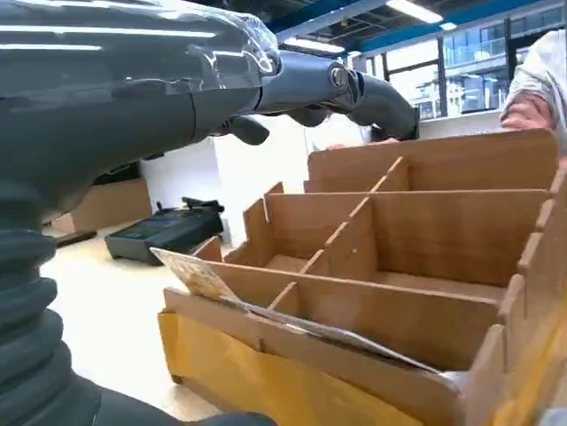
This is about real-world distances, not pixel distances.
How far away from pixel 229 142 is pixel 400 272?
0.445 meters

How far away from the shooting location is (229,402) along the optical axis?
0.665ft

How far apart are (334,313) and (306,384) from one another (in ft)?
0.113

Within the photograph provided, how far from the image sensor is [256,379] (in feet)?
0.589

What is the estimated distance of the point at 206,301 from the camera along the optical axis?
202 mm

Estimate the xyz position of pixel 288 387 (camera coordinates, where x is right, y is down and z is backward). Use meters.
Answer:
(0.002, 0.074, -0.162)

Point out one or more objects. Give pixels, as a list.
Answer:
- card (202, 278)

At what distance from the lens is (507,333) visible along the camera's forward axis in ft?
0.387

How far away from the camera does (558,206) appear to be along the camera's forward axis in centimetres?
15.9

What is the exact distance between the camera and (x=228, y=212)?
2.047 ft

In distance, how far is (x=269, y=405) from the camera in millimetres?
174

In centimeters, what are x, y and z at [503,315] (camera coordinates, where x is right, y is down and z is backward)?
(7.1, 3.3, -11.8)

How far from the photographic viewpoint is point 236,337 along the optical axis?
18.6 centimetres
